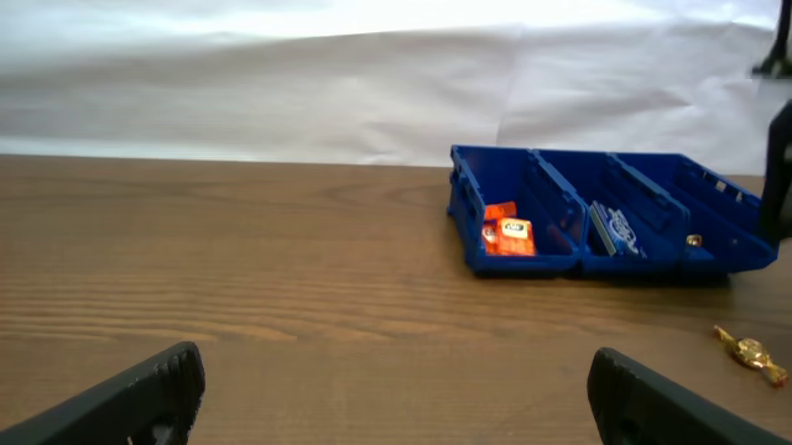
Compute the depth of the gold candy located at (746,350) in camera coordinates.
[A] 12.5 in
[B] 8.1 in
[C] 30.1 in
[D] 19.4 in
A
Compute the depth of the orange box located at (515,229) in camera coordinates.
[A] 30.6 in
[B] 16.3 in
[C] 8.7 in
B
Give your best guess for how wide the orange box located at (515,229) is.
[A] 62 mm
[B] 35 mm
B
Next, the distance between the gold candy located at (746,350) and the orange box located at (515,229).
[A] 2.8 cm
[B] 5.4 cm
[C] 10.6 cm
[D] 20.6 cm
D
